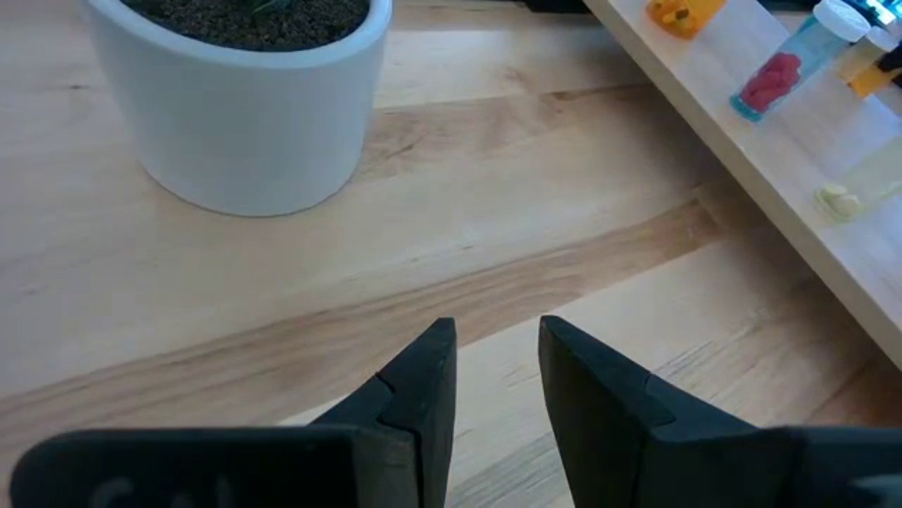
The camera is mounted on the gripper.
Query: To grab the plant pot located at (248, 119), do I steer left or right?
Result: Left.
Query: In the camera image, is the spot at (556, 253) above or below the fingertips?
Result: Above.
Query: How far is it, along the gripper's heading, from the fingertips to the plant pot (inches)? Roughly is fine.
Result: Around 2 inches.
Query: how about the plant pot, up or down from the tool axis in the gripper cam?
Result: Up.
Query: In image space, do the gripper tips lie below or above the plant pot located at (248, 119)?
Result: Below.
